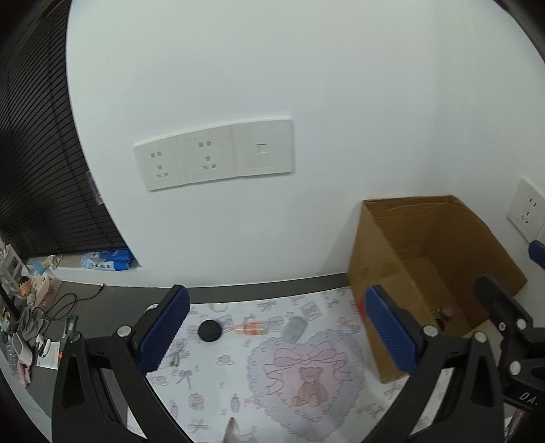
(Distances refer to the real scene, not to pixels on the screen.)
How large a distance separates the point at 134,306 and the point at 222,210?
390 mm

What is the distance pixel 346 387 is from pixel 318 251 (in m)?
0.293

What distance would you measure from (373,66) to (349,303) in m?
0.460

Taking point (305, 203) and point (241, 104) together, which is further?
point (305, 203)

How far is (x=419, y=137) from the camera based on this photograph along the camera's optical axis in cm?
28.7

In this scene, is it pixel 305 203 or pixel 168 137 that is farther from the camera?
pixel 305 203

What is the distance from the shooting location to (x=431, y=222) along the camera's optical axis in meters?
0.406

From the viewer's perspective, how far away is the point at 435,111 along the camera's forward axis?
0.252 m

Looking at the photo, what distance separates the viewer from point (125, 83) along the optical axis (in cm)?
19.2

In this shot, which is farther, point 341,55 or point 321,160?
point 321,160

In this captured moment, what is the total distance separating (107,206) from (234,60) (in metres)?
0.355

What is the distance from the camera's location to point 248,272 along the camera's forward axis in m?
0.467

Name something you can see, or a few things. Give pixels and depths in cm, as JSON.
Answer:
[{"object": "black round disc", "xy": [209, 331], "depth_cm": 38.3}, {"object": "open cardboard box", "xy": [375, 266], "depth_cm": 32.2}, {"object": "small orange bottle", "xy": [252, 329], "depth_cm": 38.7}, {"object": "patterned mat", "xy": [232, 378], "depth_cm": 31.4}]

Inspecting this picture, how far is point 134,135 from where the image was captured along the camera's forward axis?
24.7 centimetres

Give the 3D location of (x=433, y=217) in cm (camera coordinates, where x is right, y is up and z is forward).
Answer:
(37.2, 1.7, 39.7)

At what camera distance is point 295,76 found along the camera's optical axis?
8.95 inches

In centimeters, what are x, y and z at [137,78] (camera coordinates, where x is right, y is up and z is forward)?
(-20.2, 21.0, 19.2)

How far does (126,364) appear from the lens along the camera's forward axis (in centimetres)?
4.4
